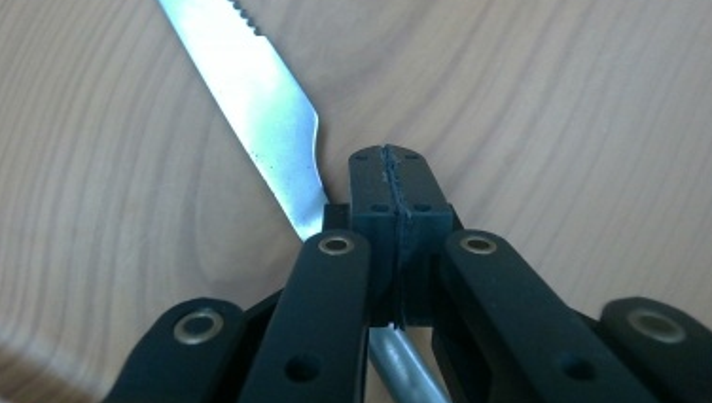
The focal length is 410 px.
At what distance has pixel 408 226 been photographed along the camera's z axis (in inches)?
3.09

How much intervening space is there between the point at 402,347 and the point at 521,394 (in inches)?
2.06

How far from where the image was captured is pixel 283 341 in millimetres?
54

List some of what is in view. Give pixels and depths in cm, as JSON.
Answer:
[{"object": "knife", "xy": [262, 93], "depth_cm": 11.2}]

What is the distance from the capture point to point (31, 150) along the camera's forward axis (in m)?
0.113

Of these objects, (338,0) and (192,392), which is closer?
(192,392)

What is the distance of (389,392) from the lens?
0.326 ft

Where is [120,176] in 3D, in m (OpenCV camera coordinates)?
(-0.065, -0.007, 0.113)

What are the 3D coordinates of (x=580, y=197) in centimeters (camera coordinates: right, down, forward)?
(6.1, -0.1, 11.1)

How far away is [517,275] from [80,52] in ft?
0.414

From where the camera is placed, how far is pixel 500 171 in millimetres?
112

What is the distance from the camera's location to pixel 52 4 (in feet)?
0.376

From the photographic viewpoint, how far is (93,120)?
0.113 metres

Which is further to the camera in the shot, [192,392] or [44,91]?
[44,91]

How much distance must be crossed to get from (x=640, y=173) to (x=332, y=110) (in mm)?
85

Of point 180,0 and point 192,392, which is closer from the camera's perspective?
point 192,392

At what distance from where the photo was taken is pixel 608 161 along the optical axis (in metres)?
0.111

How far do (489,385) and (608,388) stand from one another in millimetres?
19
